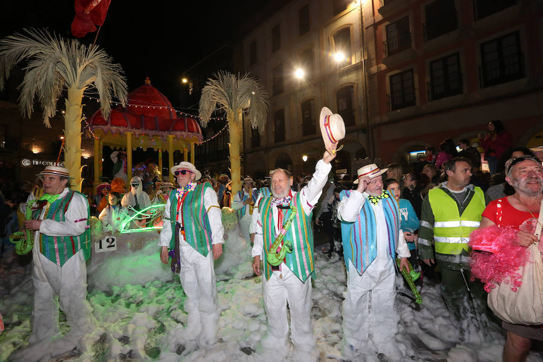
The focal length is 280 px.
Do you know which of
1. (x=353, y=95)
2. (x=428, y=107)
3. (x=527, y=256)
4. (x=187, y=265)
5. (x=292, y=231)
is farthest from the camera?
(x=353, y=95)

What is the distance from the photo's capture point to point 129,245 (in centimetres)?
618

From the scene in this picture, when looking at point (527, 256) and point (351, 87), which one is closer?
point (527, 256)

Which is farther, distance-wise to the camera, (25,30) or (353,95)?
(353,95)

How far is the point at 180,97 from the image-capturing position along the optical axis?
1391 inches

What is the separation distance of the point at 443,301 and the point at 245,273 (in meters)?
3.74

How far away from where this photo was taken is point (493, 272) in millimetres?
2262

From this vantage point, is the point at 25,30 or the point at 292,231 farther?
the point at 25,30

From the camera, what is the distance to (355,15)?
17.7 meters

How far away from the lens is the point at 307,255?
322 cm

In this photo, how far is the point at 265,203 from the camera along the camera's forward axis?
3.43 m

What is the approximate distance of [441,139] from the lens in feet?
46.6

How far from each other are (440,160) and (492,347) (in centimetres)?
453

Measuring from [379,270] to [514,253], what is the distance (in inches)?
53.8

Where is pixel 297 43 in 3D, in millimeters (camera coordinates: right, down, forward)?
(1967, -10529, 21406)

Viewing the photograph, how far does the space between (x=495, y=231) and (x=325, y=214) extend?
577 centimetres

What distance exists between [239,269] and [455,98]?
13.6 meters

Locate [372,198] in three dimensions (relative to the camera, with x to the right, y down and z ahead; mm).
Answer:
(1248, 220, 3447)

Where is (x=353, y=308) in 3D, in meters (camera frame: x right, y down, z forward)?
(0.98, 1.51, 3.31)

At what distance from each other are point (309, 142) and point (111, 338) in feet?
60.0

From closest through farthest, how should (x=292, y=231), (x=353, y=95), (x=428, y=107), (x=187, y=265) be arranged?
(x=292, y=231), (x=187, y=265), (x=428, y=107), (x=353, y=95)

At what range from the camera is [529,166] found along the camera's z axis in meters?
2.38

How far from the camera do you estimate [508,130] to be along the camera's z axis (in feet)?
40.5
